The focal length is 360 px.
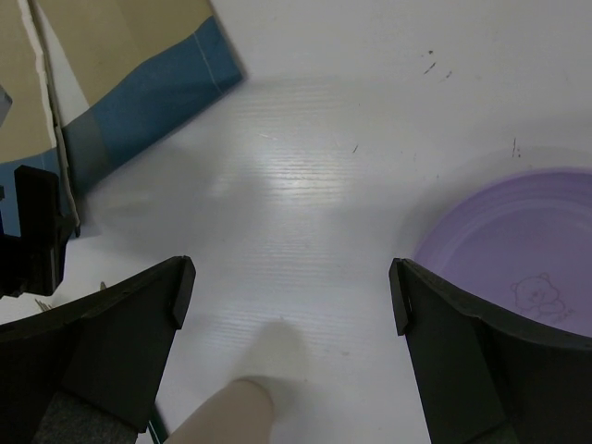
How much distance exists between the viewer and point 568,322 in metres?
0.269

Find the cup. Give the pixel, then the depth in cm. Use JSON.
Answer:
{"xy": [227, 416], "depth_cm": 27.3}

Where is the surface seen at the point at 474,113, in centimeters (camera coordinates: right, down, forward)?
(12.6, -7.9, 26.7)

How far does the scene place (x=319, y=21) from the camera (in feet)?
0.931

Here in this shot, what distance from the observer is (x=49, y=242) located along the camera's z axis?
9.75 inches

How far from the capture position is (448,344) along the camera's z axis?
0.313ft

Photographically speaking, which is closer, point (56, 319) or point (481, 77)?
point (56, 319)

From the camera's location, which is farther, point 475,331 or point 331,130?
point 331,130

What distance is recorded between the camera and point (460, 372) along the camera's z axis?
88 mm

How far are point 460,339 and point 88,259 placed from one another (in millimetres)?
381

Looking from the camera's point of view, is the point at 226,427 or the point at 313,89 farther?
the point at 313,89

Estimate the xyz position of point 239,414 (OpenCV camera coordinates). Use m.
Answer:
(-0.051, 0.153, 0.282)

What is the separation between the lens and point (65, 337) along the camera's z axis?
0.075 m

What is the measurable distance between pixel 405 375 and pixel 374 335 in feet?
0.141

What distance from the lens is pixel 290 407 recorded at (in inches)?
13.28

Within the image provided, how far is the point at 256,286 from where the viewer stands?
1.075 ft

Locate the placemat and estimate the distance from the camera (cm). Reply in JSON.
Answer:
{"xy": [120, 92], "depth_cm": 33.0}

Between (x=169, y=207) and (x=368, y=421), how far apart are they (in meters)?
0.264

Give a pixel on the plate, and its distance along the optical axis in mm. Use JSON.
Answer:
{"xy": [518, 250], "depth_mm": 270}

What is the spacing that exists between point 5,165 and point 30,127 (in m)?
0.054
